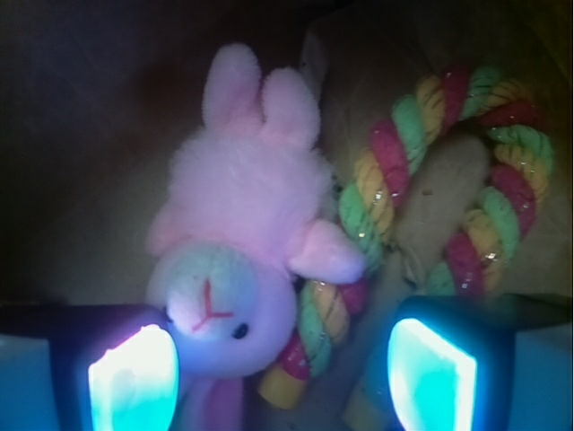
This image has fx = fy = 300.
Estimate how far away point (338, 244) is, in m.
0.071
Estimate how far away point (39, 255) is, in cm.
9.1
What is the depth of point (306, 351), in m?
0.078
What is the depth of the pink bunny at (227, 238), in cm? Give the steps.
Real size ≈ 4.3 cm
Edge pixels: (161, 258), (328, 209)
Size in pixels = √((328 - 161)² + (258 - 209)²) = 174 px
Distance = focal length × real size / size in pixels = 300 × 4.3 / 174 = 7.4 cm
